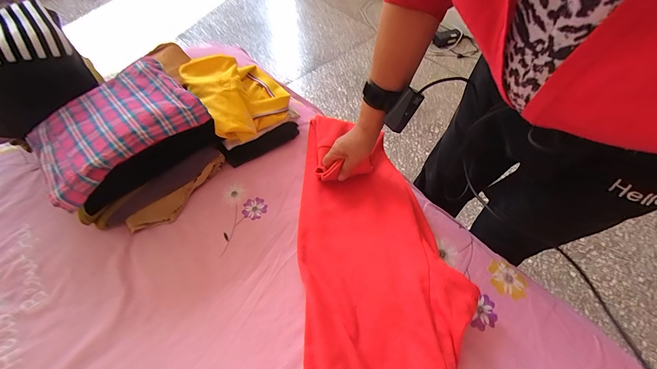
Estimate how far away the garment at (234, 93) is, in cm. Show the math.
Endpoints: (197, 58), (249, 140)
Physical span ≈ 21.1 cm
Apparent span = √((249 - 197)² + (140 - 58)²) = 97 px
Focal length ≈ 300 px
Distance from the camera = focal length · physical span / apparent span = 300 · 21.1 / 97 = 65.3 cm
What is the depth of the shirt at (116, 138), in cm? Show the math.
Endpoints: (49, 200), (199, 100)
Physical span ≈ 30.9 cm
Apparent span = √((199 - 49)² + (200 - 100)²) = 180 px
Distance from the camera = focal length · physical span / apparent span = 300 · 30.9 / 180 = 51.5 cm
